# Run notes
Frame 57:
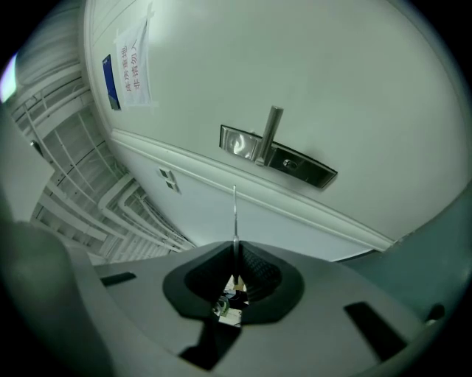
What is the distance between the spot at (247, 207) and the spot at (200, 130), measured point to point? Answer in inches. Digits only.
14.0
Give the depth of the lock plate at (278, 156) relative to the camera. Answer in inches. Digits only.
10.1
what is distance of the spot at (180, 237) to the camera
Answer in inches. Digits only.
102.3
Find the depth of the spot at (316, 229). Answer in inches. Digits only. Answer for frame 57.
16.7
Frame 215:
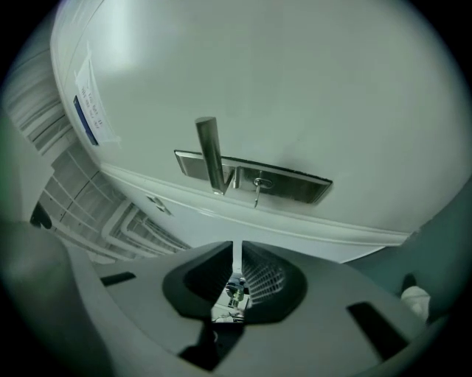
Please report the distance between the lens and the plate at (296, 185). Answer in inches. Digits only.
7.5
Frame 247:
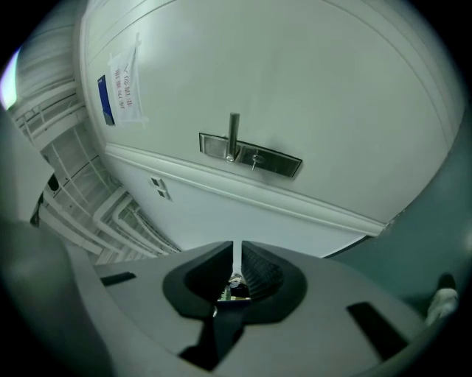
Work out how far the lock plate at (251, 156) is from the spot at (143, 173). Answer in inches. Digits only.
26.6
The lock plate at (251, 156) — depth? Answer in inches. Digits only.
12.6
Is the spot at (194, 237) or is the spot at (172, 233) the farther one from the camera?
spot at (172, 233)
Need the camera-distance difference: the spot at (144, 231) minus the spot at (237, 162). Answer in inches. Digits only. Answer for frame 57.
40.4
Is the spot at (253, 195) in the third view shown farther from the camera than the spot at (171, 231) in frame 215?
No
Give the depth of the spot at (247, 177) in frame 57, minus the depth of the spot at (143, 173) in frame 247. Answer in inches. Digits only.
-8.2
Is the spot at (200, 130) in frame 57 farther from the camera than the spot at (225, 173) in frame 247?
No
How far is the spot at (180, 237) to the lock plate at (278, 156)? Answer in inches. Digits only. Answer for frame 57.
124.7
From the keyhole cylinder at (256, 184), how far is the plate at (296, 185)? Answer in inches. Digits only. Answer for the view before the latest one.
2.9
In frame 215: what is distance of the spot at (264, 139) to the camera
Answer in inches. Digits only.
6.0
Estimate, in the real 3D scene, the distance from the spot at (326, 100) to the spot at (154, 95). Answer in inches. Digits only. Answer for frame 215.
9.9
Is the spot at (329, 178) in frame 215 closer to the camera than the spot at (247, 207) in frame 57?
Yes
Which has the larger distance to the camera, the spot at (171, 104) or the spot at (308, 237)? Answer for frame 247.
spot at (308, 237)
